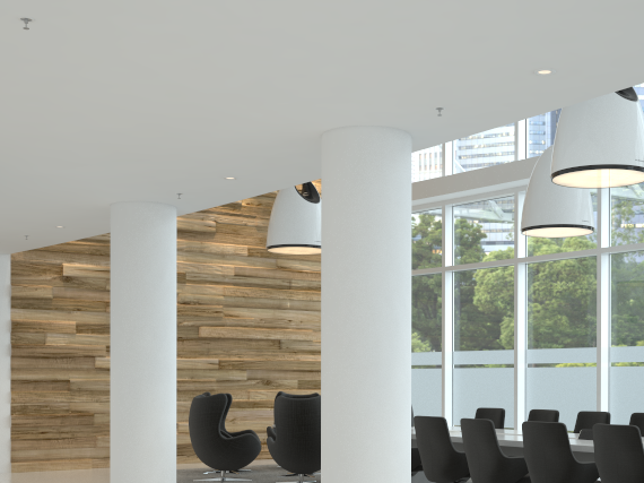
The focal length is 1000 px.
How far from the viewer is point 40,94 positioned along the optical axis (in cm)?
658

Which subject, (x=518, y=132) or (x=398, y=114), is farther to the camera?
(x=518, y=132)

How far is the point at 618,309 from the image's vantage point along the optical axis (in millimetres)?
13893

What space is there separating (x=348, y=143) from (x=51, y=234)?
659cm

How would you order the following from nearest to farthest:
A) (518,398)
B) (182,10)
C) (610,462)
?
(182,10), (610,462), (518,398)

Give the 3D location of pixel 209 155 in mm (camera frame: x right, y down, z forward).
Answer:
(-880, -663, 8192)

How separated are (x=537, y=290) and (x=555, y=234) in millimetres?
3206

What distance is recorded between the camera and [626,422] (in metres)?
13.6

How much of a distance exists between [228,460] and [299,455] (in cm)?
108

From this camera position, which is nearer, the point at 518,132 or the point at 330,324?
the point at 330,324

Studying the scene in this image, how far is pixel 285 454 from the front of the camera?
39.7 ft

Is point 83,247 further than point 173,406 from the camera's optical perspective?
Yes

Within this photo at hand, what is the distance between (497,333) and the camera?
15.7m

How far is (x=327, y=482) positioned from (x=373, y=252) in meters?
1.66

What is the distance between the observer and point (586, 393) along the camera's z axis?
14181mm

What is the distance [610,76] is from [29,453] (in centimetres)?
1111

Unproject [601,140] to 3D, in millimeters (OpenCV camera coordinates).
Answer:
(2330, -838, 8392)

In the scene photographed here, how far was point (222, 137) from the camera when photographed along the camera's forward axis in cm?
759

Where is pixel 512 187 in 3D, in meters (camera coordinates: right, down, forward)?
(2.93, -0.83, 15.50)

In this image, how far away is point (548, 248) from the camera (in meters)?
15.1

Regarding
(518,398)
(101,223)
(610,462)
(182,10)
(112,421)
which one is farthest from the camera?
(518,398)

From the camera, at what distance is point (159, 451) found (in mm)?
10012

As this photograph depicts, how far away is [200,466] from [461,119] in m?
9.65
